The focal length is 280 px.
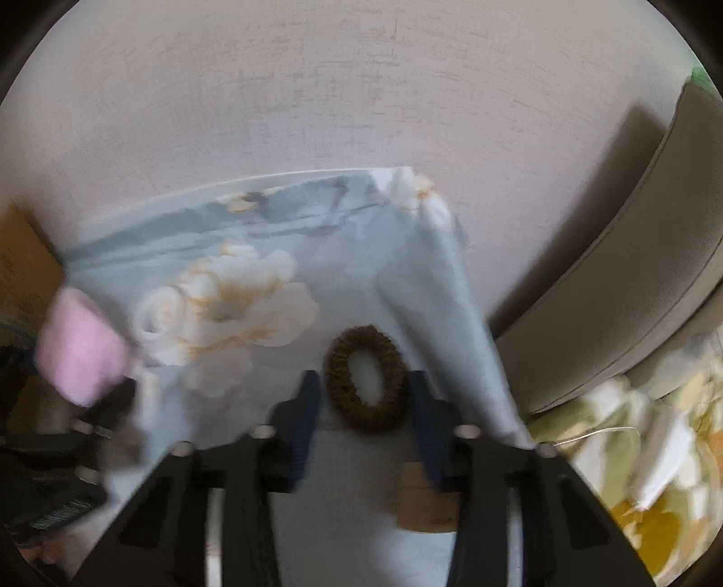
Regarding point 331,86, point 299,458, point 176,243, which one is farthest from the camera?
point 176,243

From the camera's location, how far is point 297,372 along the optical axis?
0.122 m

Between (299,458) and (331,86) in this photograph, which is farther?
(331,86)

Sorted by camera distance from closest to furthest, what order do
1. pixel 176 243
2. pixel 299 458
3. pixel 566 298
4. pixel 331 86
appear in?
pixel 299 458 < pixel 331 86 < pixel 176 243 < pixel 566 298

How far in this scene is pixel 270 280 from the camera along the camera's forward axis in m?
0.147

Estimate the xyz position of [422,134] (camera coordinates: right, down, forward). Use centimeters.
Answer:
(3.6, -10.2, 14.1)

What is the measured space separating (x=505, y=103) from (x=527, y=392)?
1.050ft

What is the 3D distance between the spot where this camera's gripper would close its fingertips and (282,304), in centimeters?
5.7

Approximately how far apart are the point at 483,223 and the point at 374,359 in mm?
156

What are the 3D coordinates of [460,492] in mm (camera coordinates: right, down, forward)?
(31, 58, 67)

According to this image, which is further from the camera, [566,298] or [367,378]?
[566,298]

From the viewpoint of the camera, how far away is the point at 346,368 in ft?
0.395

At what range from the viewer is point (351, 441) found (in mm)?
108

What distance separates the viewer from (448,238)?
123mm

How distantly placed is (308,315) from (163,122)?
14.4 cm

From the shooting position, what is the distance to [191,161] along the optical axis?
5.06 inches

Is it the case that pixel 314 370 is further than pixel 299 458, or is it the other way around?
pixel 314 370

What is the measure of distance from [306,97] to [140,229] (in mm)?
145

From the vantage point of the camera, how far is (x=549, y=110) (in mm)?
119

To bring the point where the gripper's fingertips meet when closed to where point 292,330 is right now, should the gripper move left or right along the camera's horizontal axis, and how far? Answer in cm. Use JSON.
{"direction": "left", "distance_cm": 3.5}

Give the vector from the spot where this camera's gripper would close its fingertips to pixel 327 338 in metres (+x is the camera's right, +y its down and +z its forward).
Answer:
(-0.018, -0.020, 0.005)

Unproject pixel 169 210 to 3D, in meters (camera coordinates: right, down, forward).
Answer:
(-0.129, -0.063, 0.146)

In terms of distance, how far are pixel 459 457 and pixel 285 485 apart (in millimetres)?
52

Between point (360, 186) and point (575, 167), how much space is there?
0.182m

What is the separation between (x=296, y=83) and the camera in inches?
4.20

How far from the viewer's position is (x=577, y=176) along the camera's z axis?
0.536 feet

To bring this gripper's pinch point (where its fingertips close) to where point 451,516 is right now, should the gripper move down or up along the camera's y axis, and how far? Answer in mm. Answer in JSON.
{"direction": "down", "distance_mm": 33}
